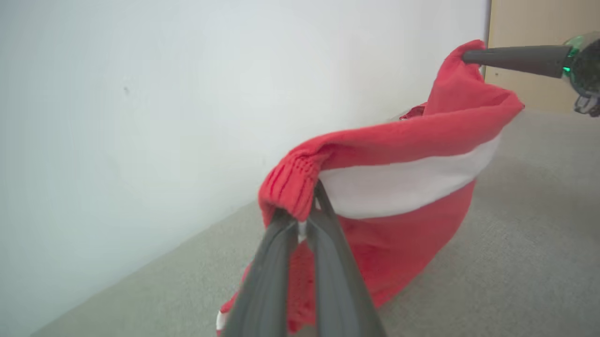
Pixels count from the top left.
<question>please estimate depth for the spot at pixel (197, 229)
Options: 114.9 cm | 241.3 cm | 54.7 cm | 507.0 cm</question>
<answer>54.7 cm</answer>
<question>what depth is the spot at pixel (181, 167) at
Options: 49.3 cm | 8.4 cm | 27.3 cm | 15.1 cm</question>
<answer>49.3 cm</answer>
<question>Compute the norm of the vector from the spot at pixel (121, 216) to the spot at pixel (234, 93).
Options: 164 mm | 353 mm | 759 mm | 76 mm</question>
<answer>353 mm</answer>
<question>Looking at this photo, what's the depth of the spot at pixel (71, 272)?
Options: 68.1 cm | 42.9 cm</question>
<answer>42.9 cm</answer>
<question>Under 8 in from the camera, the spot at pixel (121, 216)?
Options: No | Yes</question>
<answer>No</answer>
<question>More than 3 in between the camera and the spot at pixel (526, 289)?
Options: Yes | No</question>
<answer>Yes</answer>
